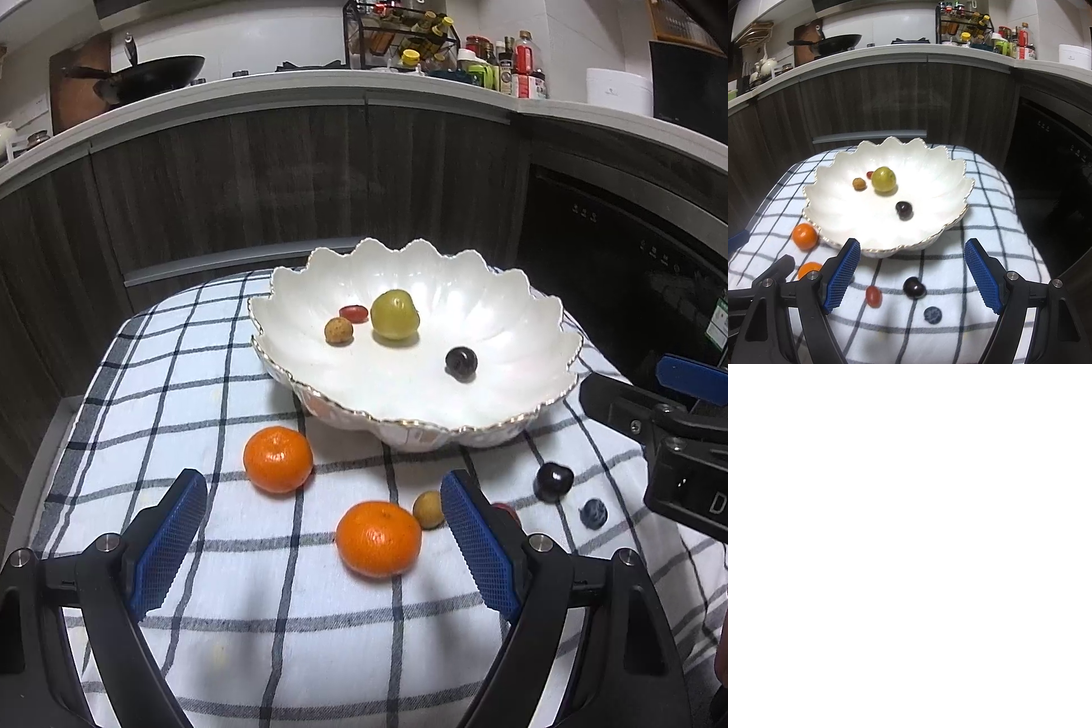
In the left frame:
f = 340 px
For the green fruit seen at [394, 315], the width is 4.4 cm.
